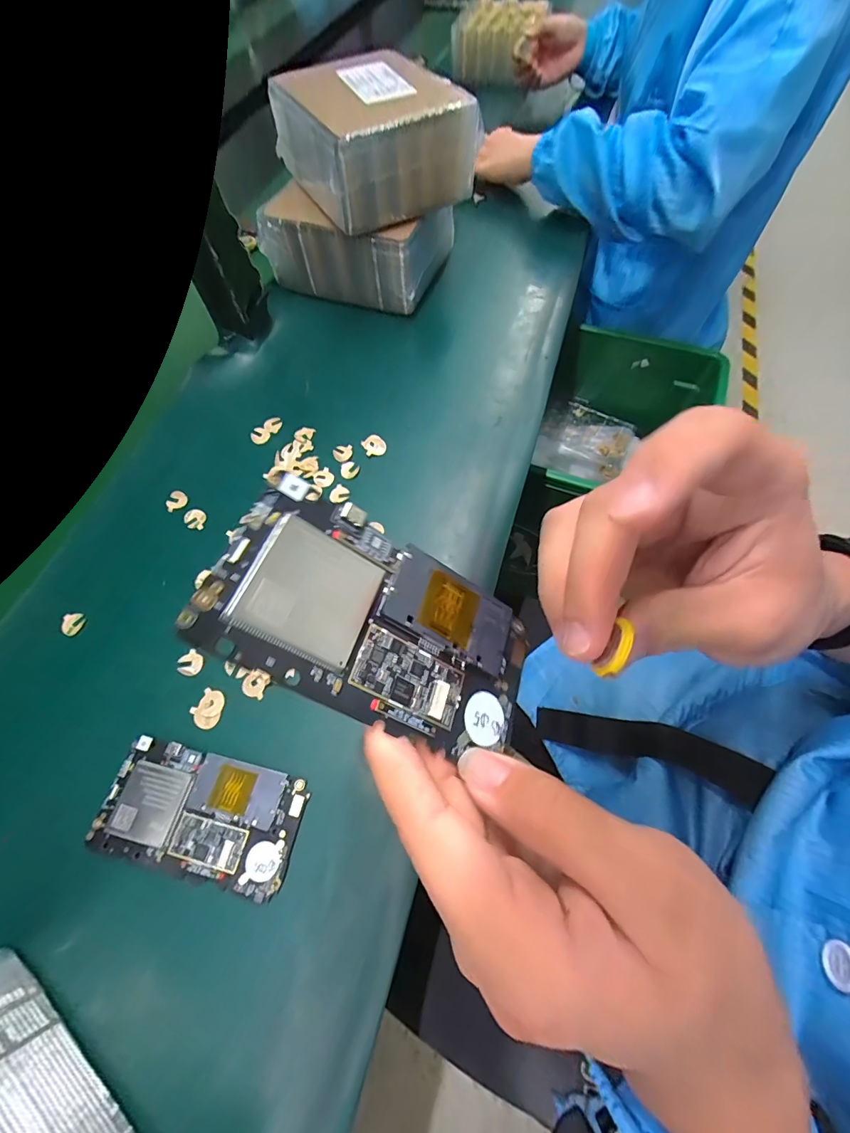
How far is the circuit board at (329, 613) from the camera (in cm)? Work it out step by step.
Opposite edges: (198, 577), (509, 728)
Actual size ≈ 12.5 cm
Apparent size = sqrt((509 - 198)^2 + (728 - 577)^2) = 346 px
Focal length ≈ 430 px
Depth = focal length * actual size / apparent size = 430 * 12.5 / 346 = 15.5 cm
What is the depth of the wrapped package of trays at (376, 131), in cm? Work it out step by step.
Opposite edges: (276, 136), (483, 136)
Actual size ≈ 20.1 cm
Apparent size = 483 - 276 = 207 px
Depth = focal length * actual size / apparent size = 430 * 20.1 / 207 = 41.8 cm
